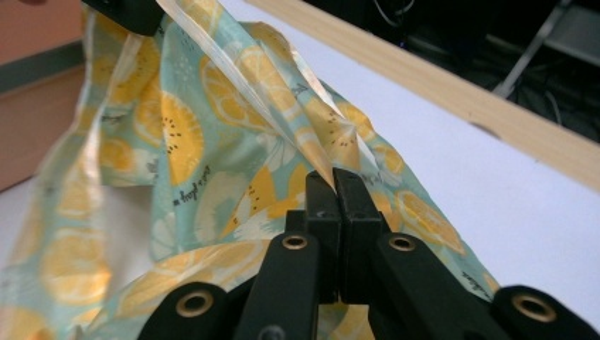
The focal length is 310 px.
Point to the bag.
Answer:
(184, 142)

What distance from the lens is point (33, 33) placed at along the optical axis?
0.327m

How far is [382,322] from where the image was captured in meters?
0.067

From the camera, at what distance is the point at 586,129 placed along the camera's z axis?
1.397 meters

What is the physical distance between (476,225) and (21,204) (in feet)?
1.118

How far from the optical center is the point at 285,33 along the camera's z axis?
387mm

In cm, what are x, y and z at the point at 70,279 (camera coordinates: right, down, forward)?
(-14.3, 6.8, 19.0)

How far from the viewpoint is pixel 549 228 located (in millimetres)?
232

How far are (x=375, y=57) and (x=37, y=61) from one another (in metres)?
0.342

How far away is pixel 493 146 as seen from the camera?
0.930 feet

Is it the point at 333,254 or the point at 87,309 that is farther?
the point at 87,309

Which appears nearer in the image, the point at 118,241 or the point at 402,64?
the point at 118,241

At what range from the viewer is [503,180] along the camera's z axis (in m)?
0.259

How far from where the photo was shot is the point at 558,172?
268mm

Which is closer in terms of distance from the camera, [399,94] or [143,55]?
[143,55]

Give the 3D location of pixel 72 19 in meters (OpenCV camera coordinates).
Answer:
(-0.252, -0.167, 0.340)

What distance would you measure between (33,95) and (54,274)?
0.380ft

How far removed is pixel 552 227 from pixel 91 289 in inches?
12.85
